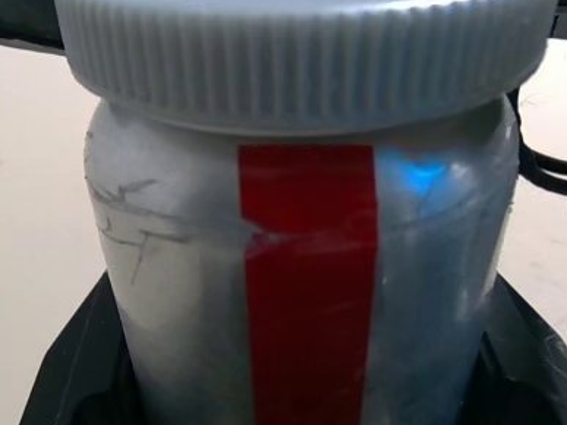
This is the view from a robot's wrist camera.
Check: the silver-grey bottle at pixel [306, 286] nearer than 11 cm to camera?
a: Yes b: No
a

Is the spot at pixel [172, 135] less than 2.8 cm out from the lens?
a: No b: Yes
a

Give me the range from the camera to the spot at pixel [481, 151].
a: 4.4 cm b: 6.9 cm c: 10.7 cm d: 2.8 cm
b

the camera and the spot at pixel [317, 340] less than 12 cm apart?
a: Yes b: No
a

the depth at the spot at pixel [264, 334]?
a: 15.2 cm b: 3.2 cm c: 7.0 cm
c

